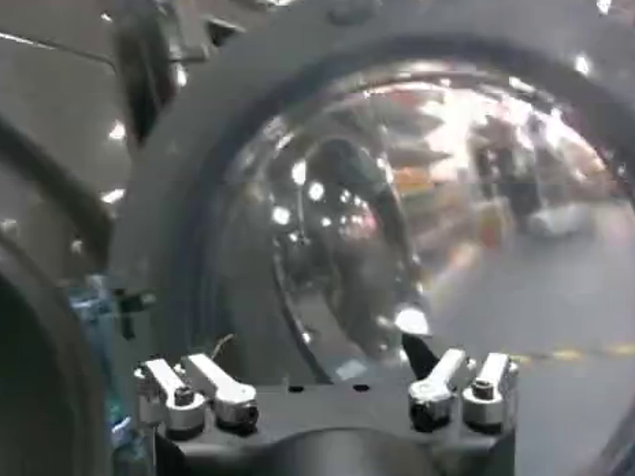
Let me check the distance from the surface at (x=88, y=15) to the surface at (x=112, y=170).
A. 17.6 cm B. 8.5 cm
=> A.
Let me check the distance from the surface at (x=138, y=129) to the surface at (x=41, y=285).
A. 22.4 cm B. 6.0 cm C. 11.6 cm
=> A.
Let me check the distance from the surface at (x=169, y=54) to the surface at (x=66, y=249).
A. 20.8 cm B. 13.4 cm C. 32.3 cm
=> C.
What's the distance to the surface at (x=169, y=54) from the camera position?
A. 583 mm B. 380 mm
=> A.
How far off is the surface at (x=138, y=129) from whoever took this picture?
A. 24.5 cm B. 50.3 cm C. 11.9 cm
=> B.
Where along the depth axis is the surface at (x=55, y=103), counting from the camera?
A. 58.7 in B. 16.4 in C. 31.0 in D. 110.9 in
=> B.
